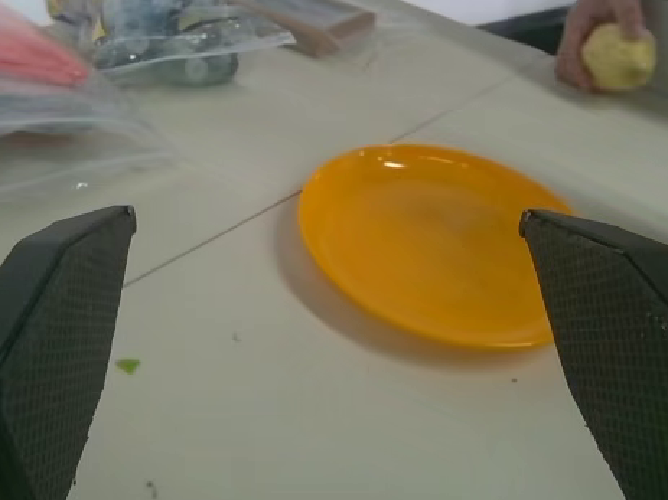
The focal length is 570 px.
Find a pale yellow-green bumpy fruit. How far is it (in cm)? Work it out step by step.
Position in the image: (618, 61)
Edges: (619, 26), (619, 92)
Size in pixels = 92 - 26 = 66 px
True size ~ 6.8 cm
Depth = focal length * true size / size in pixels = 570 * 6.8 / 66 = 58.7 cm
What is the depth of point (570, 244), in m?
0.088
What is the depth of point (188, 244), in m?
0.352
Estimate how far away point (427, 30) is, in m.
0.740
